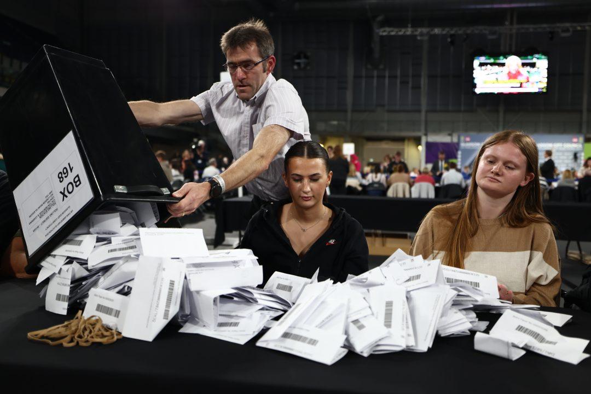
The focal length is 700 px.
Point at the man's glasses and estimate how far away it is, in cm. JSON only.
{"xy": [242, 66], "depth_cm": 216.8}
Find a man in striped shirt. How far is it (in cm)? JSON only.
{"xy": [241, 120], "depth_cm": 237.9}
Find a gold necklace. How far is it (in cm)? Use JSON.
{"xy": [310, 227], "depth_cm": 226.2}
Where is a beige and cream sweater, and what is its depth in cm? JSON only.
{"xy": [501, 255], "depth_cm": 211.8}
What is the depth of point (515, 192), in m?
2.203
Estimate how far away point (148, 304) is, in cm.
148.5
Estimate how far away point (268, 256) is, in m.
2.223
